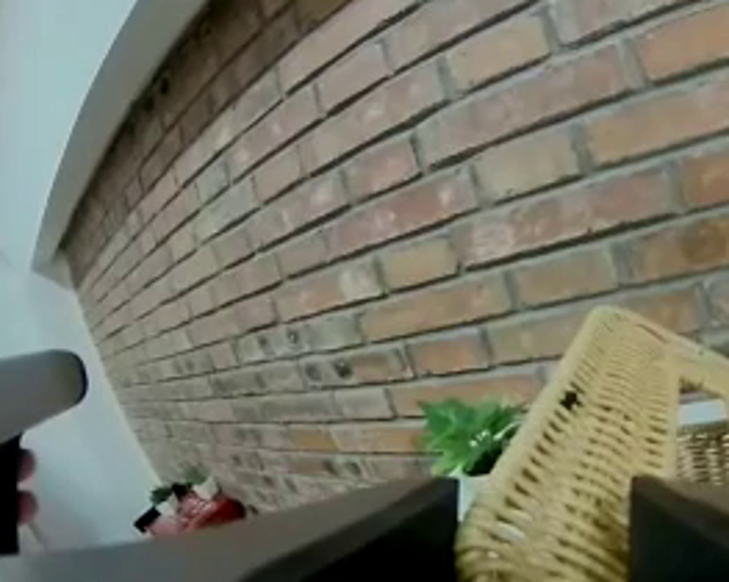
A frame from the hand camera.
Measured point to point, the spot at [458, 394] and the green plant seen at [469, 436] are 18cm apart.
The green plant seen at [469, 436] sits 32cm from the camera.
As far as I can tell, the spot at [458, 394] is 50cm from the camera.
Of the spot at [458, 15] and the spot at [389, 519], the one farther from the camera is the spot at [458, 15].
The depth of the spot at [220, 433] exceeds that of the spot at [541, 317] by 63cm.
